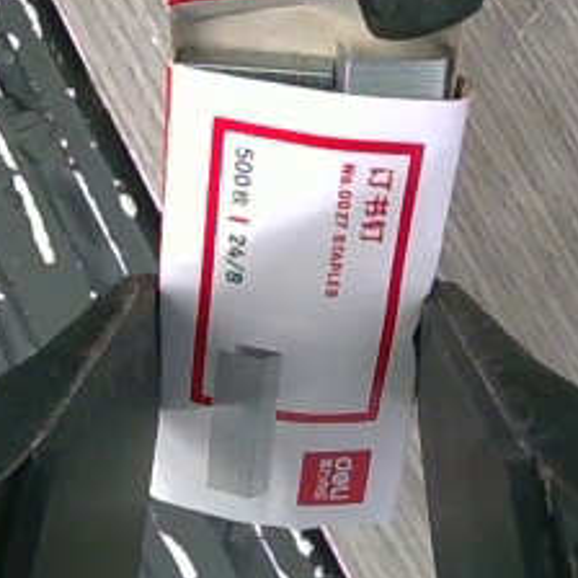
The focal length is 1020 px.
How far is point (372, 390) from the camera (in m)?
0.140
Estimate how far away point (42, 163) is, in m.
0.257
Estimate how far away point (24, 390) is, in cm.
9.9
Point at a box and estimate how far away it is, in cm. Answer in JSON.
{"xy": [308, 189], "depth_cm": 12.9}
